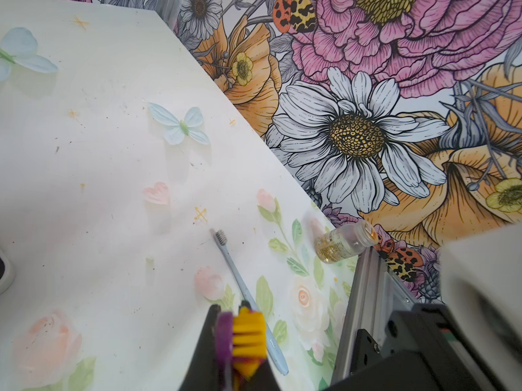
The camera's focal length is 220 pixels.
What's the real length of the small bottle at <345, 242>, longest dimension? Tell me briefly.
close to 10.4 centimeters
Looking at this photo, what's the depth of the toothbrush at <220, 237>? Tell me briefly.
31.3 centimeters, roughly.
